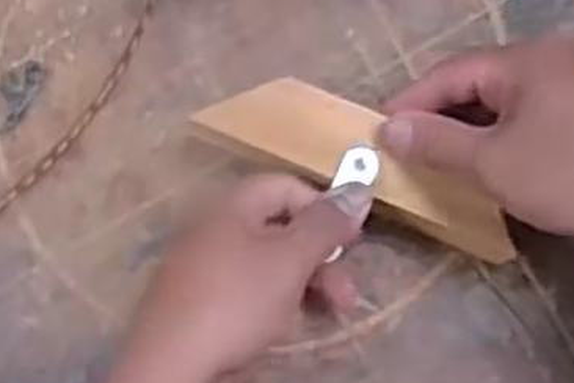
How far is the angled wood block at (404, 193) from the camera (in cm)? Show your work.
Endpoints: (194, 113), (515, 252)
True size ≈ 16.0 cm
Apparent size = √((515 - 194)² + (252 - 113)²) = 350 px
Focal length ≈ 1030 px
Depth = focal length × true size / apparent size = 1030 × 16.0 / 350 = 47.1 cm
